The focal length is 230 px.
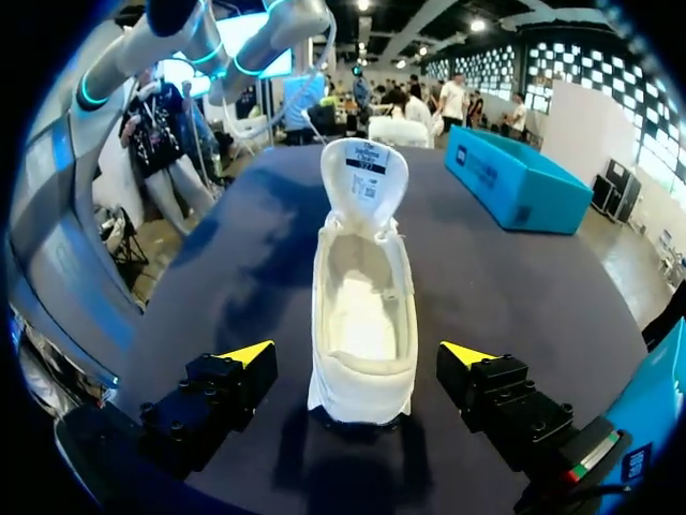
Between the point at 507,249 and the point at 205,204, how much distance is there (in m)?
1.794

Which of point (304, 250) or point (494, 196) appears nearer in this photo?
point (304, 250)

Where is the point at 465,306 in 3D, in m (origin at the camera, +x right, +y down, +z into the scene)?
(0.137, 0.054, 0.260)

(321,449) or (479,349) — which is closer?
(321,449)

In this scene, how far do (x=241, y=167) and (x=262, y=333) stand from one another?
11.377 feet

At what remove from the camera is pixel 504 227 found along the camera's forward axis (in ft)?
1.271

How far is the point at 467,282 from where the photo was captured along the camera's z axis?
11.34 inches

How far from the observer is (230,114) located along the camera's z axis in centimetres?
307.0

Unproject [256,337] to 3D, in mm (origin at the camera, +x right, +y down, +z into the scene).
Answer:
(-113, 83, 226)

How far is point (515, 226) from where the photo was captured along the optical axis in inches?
15.01

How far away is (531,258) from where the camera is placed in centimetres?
32.6

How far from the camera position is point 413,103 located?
5.401ft

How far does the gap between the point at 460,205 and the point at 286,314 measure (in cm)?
41.2

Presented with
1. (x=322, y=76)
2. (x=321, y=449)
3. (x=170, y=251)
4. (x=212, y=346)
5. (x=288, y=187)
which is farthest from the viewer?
(x=322, y=76)

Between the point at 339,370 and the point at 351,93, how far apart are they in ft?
12.474

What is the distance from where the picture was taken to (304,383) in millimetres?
193

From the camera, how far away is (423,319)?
24.8 cm

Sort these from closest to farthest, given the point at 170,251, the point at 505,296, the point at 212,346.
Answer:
the point at 212,346
the point at 505,296
the point at 170,251

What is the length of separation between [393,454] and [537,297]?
295 mm

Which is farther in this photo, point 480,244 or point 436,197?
point 436,197

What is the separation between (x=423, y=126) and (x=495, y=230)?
4.411 ft

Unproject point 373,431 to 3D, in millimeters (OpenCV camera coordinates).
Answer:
(14, 149, 160)

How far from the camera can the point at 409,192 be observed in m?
0.481
